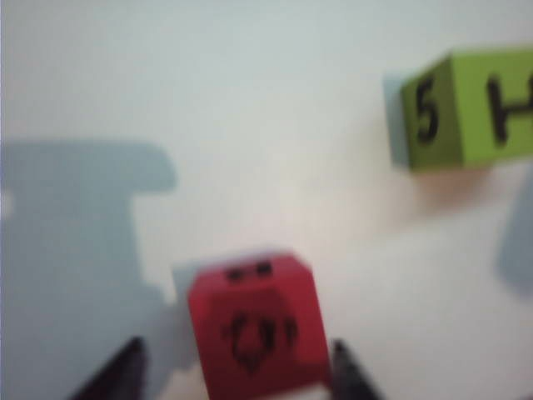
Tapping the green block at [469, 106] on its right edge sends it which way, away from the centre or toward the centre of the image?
Toward the centre

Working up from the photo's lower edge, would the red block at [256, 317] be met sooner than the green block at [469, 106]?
Yes

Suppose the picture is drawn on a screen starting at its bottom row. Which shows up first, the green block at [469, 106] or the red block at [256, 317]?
The red block

